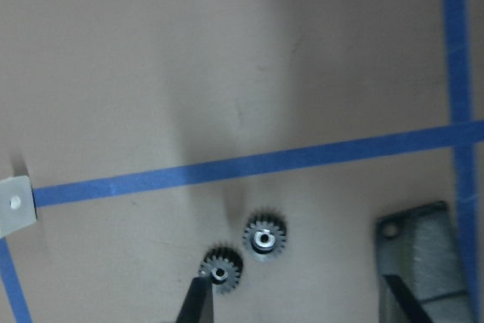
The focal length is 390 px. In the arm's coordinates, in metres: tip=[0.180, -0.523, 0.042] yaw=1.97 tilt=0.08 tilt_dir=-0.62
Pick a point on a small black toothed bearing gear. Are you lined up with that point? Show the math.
Small black toothed bearing gear: at (264, 233)
Spot straight below the gripper: (294, 252)
Offset right in the picture ≈ -0.015 m
Offset up in the picture ≈ 0.012 m
Picture right, in the arm's axes = (cos(yaw), sin(yaw)) = (cos(1.97), sin(1.97)) = (-0.389, 0.921)
Picture up, in the arm's axes = (-sin(yaw), cos(yaw)) = (-0.921, -0.389)
Move = offset right · picture right + offset up · picture up = -0.015 · (-0.389, 0.921) + 0.012 · (-0.921, -0.389) = (-0.005, -0.018) m
Target = tip + move = (0.180, -0.523) + (-0.005, -0.018) = (0.175, -0.541) m
Distance to move = √((-0.005)² + (-0.018)²) = 0.019 m
Lined up (within 0.02 m)? 0.019 < 0.02, so yes
